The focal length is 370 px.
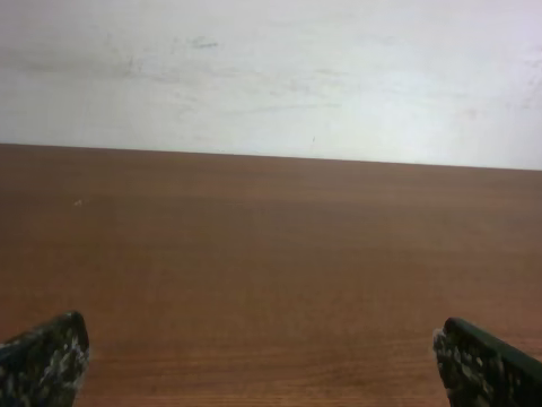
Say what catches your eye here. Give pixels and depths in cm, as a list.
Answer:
- white wall [270, 68]: 56.4 cm

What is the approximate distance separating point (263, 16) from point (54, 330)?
1.765ft

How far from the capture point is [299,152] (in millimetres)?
637

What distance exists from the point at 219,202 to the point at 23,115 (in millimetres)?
362

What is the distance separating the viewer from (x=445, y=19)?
21.46 inches

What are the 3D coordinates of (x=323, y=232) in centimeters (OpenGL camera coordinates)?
(6.4, -3.5, -44.6)

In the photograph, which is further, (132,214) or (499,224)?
(499,224)

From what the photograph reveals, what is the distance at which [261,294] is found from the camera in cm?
34.7

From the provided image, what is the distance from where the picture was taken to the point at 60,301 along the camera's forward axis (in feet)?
1.04

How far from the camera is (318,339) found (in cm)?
30.6

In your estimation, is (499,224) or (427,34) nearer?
(499,224)

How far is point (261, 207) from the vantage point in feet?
1.59

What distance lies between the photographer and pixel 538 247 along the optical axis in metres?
0.46

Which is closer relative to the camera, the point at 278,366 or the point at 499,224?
the point at 278,366

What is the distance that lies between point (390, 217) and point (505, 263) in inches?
5.56

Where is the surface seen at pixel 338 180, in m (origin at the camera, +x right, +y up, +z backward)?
(0.105, 0.036, -0.576)

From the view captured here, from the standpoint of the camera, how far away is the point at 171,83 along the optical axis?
0.56 metres

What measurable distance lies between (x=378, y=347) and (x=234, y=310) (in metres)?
0.13
